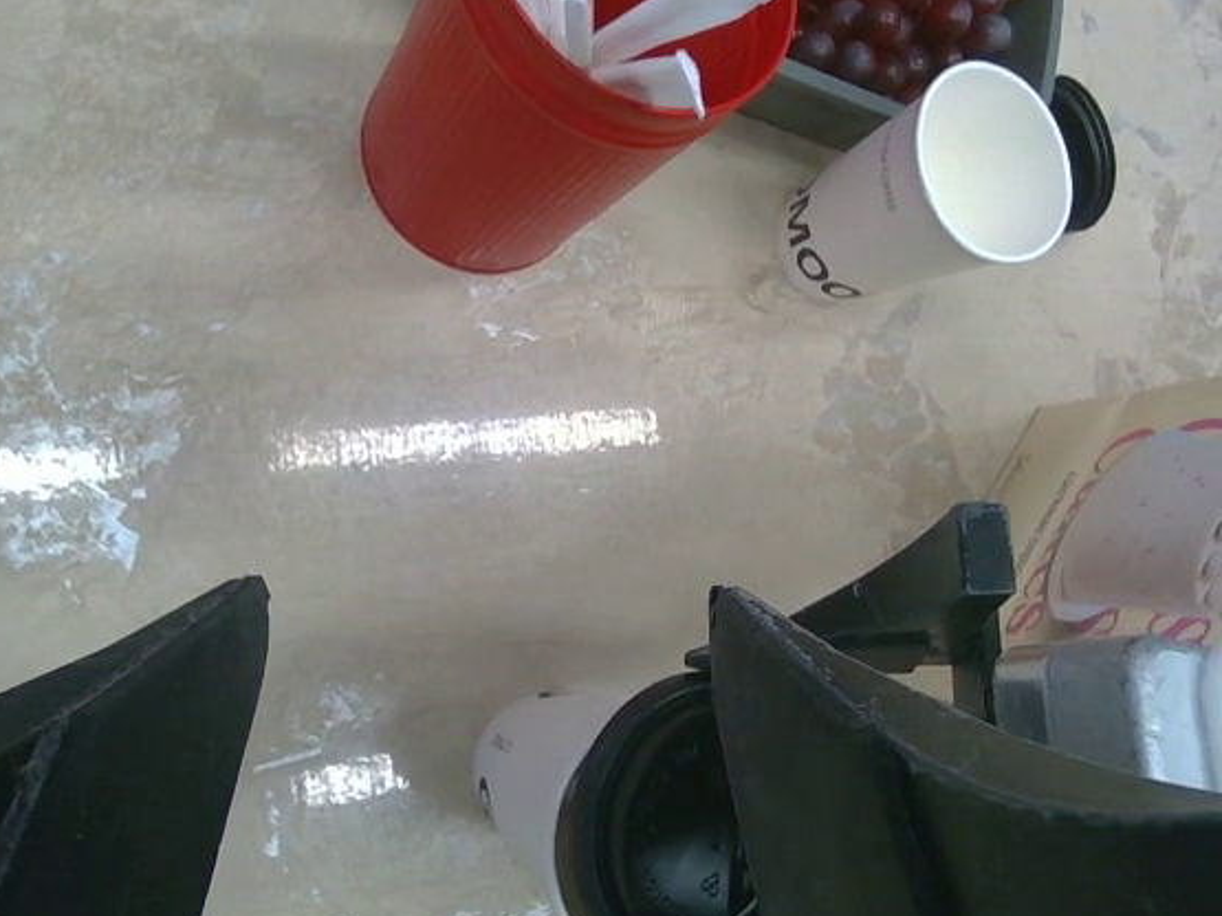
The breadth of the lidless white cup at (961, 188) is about 7.2 cm.
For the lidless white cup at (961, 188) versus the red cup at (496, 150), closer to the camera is the red cup.
